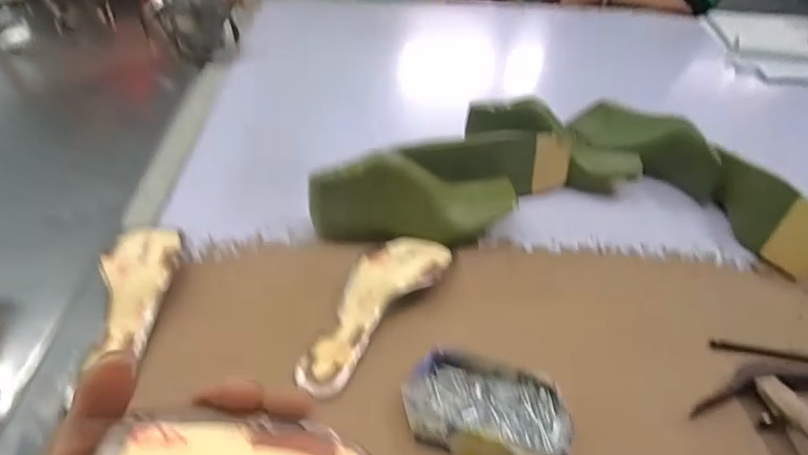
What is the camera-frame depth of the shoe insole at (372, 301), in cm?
50.2
